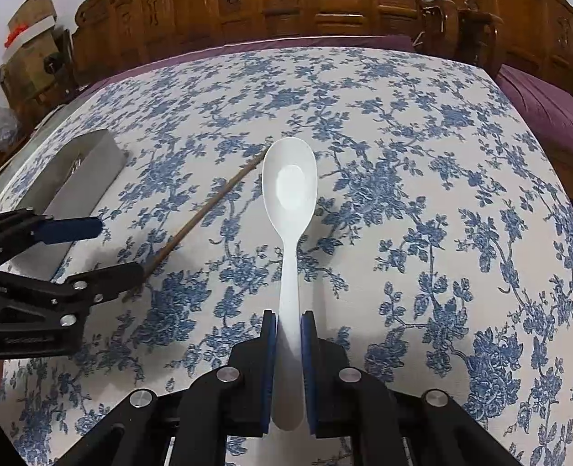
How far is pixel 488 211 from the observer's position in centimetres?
20.3

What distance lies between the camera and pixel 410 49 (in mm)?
764

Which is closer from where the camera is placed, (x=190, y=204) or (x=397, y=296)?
(x=397, y=296)

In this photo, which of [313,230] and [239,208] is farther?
[239,208]

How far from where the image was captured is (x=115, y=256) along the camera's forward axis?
232 mm

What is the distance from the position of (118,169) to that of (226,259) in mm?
232

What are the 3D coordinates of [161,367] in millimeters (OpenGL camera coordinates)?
(-86, -91, -164)

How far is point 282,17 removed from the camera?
3.144 ft

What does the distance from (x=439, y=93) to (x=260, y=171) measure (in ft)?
0.998

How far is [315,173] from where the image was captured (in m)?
0.163

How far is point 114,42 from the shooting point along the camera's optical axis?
1174 mm

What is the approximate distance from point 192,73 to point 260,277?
0.540m

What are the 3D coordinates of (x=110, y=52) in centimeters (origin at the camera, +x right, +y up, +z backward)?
(-108.1, 114.1, -122.3)

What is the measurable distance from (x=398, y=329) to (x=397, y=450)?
0.124 meters

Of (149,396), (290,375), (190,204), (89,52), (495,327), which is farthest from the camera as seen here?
(89,52)

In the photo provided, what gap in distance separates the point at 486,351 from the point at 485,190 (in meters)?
0.155

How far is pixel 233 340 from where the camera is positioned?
0.171 meters

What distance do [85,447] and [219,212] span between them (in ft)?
0.706

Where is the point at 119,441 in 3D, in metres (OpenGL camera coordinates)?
(-0.043, -0.052, -0.047)

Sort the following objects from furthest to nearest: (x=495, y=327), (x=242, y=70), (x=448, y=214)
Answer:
(x=242, y=70) > (x=448, y=214) > (x=495, y=327)

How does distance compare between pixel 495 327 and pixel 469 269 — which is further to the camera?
pixel 469 269

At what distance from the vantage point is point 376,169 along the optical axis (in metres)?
0.250

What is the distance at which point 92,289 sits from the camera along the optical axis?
0.413 ft
